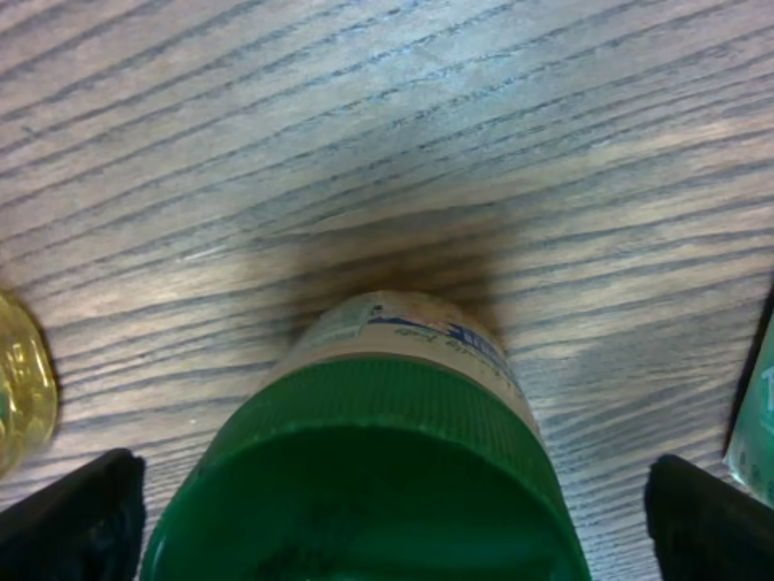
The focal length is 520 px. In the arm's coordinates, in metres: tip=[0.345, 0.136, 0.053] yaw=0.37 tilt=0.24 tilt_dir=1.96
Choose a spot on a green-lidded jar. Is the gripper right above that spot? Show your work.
Green-lidded jar: pixel (371, 476)
Where the gripper would land: (406, 480)
Error right in the image: about -0.005 m
Error up in the image: about 0.016 m
Image right, in the arm's axes = (cos(yaw), sin(yaw)) = (cos(0.37), sin(0.37)) = (0.932, 0.362)
Image up, in the arm's axes = (-sin(yaw), cos(yaw)) = (-0.362, 0.932)
Move = error right * image right + error up * image up = -0.005 * (0.932, 0.362) + 0.016 * (-0.362, 0.932) = (-0.010, 0.013) m
New position = tip + move = (0.345, 0.136) + (-0.010, 0.013) = (0.335, 0.149) m
Distance to move = sqrt((-0.010)^2 + 0.013^2) = 0.016 m
Lined up (within 0.02 m)? 0.016 < 0.02, so yes
